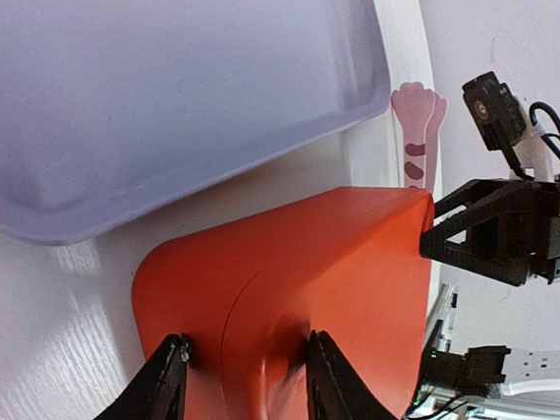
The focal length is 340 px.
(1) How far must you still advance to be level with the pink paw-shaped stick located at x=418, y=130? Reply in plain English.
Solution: Along the gripper's pointing direction, the pink paw-shaped stick located at x=418, y=130 lies ahead of the fingertips by 23.6 centimetres.
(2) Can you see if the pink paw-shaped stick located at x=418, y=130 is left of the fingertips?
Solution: nope
